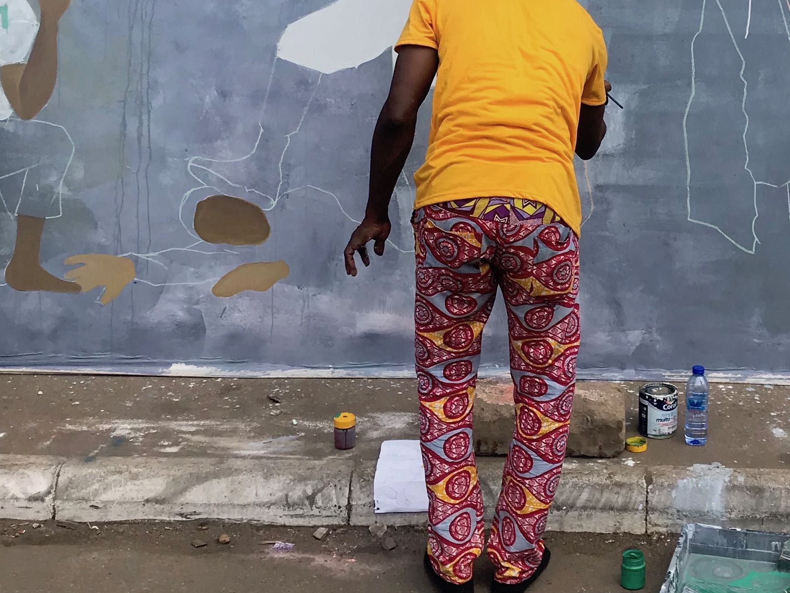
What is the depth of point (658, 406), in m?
4.422
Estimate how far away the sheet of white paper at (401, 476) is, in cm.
399.8
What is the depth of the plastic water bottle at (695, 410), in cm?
437.5
